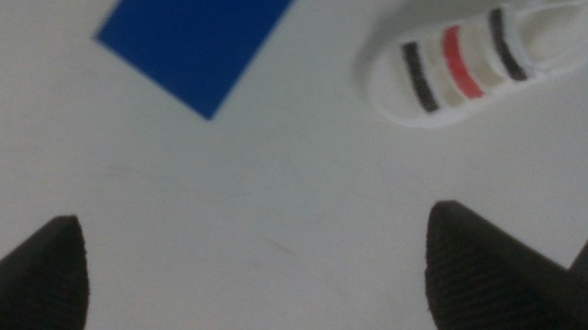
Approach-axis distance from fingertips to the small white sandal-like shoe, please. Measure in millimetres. Around 191 millimeters
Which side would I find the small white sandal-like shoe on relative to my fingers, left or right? Right
